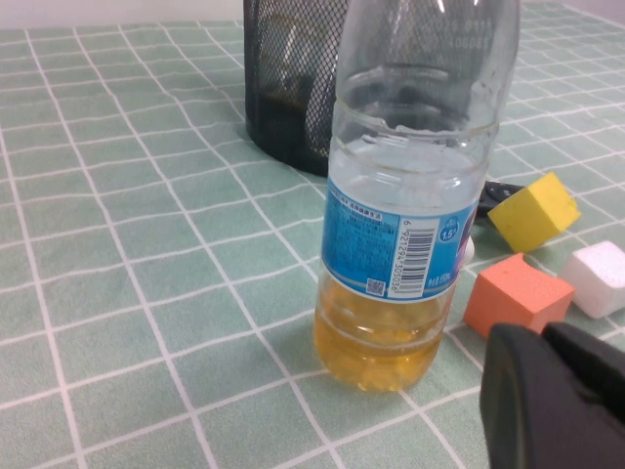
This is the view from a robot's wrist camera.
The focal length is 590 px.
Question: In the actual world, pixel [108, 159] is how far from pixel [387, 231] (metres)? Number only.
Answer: 0.279

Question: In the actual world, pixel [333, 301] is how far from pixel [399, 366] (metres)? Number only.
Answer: 0.045

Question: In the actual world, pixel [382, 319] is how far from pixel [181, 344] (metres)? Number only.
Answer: 0.106

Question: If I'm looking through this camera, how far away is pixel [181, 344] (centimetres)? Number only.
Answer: 29.3

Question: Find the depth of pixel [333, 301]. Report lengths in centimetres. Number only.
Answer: 25.4

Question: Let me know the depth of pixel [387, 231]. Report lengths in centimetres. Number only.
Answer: 22.1

